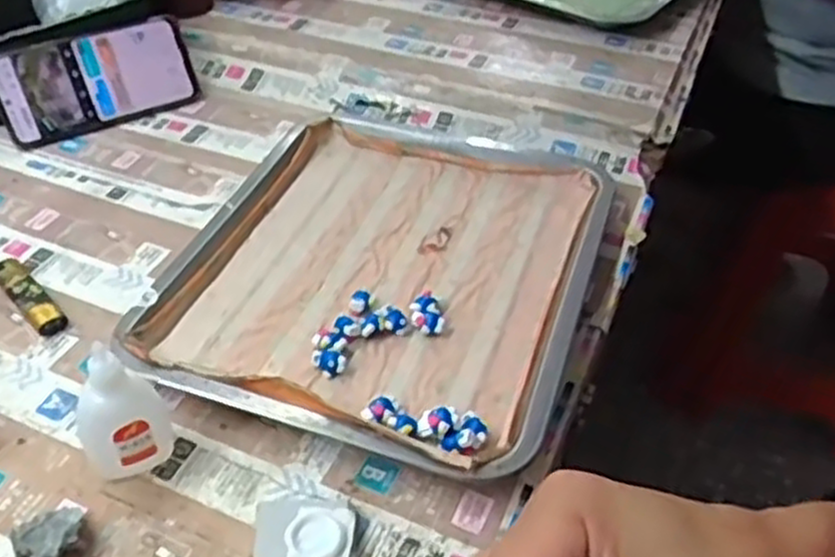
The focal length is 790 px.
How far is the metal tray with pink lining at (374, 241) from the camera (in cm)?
55.3
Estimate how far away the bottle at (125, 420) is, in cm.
41.6
